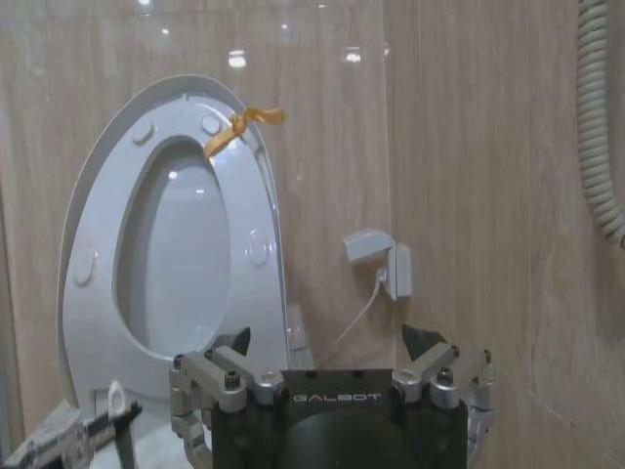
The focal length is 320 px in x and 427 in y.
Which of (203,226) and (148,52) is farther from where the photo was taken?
(148,52)

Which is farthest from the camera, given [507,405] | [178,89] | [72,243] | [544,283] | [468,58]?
[178,89]

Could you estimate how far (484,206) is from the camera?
454 millimetres

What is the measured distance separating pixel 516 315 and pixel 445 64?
35.1cm

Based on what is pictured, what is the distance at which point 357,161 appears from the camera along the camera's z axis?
2.775 ft

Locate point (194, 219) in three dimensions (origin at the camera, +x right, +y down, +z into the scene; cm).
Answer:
(-23.3, -2.7, 60.1)

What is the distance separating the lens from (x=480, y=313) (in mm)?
478

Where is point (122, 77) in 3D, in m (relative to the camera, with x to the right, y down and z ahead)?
(-0.521, -0.323, 0.836)

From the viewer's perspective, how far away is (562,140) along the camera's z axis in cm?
31.1

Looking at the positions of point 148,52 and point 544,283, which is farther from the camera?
point 148,52

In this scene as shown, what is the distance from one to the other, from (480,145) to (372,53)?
1.625ft

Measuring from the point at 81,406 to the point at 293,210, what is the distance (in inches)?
21.19

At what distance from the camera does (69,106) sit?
83.0cm

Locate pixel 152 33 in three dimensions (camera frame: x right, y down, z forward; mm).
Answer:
(-440, -413, 838)

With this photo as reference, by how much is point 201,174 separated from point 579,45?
56.9 centimetres

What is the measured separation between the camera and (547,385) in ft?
1.126

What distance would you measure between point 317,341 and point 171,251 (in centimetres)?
40.8

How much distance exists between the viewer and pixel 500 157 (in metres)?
0.413

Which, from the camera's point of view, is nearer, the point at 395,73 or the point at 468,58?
the point at 468,58

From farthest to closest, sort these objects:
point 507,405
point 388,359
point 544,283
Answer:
1. point 388,359
2. point 507,405
3. point 544,283

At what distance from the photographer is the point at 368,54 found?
2.818ft

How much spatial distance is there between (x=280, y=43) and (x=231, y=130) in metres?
0.380

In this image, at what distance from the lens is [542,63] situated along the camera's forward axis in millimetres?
331
